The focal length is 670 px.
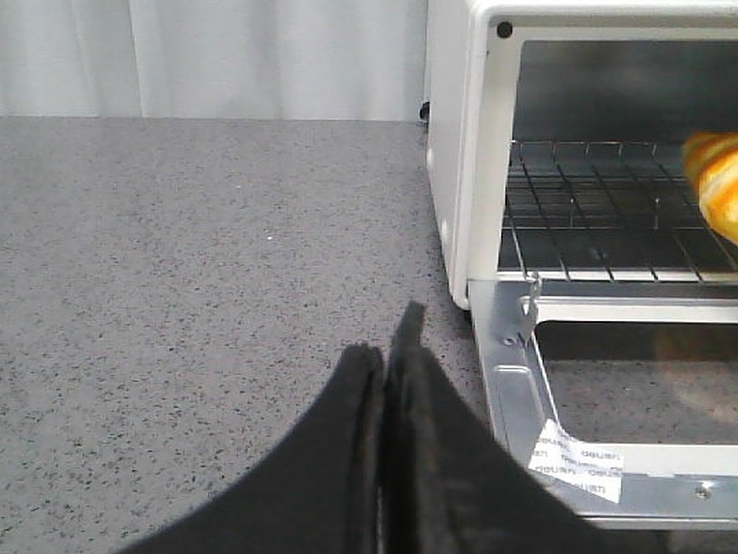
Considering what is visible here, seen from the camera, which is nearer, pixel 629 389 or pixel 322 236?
pixel 629 389

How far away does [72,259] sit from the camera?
1.662 feet

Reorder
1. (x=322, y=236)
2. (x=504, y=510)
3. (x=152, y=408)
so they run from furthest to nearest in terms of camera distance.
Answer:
(x=322, y=236)
(x=152, y=408)
(x=504, y=510)

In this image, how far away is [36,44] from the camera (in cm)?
71.8

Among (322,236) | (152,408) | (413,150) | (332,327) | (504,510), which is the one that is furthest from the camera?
(413,150)

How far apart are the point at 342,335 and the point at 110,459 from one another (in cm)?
14.6

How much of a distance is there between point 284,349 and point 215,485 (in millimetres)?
103

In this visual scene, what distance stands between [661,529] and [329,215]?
353 mm

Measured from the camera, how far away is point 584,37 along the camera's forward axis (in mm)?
317

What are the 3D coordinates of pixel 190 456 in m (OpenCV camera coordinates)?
(-0.088, 0.089, 0.346)

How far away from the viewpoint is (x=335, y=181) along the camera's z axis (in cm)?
62.1

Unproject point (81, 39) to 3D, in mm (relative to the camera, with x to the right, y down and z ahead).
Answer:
(-300, -249, 713)

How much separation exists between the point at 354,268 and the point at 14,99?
0.496 meters

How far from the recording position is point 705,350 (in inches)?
16.02

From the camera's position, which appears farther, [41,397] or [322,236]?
[322,236]

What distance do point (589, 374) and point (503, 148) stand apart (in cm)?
14.2

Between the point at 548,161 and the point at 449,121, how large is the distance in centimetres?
22.1

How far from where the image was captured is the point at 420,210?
0.570 metres

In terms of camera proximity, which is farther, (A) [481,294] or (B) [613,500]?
(A) [481,294]

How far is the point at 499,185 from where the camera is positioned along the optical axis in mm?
365

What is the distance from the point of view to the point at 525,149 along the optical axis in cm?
60.3

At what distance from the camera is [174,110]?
755 mm

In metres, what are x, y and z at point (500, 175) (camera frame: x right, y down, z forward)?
(0.071, -0.055, 0.361)
